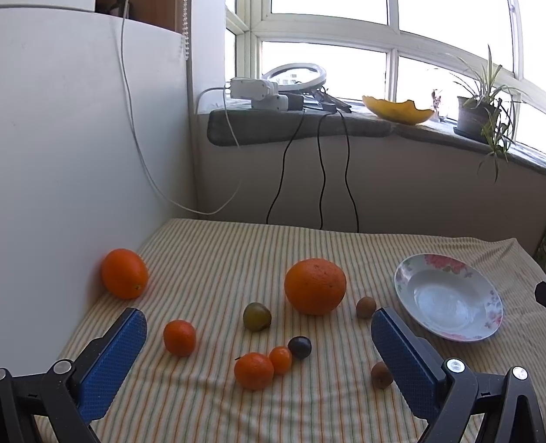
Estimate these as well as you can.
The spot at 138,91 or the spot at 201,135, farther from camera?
the spot at 201,135
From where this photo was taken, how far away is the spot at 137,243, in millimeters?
408 millimetres
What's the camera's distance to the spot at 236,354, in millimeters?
251 millimetres
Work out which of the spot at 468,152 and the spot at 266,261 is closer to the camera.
the spot at 266,261
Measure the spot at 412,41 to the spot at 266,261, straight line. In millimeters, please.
1308 millimetres
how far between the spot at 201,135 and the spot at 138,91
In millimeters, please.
235 millimetres
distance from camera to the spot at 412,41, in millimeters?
955 millimetres
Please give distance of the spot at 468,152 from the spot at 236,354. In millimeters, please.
673 millimetres
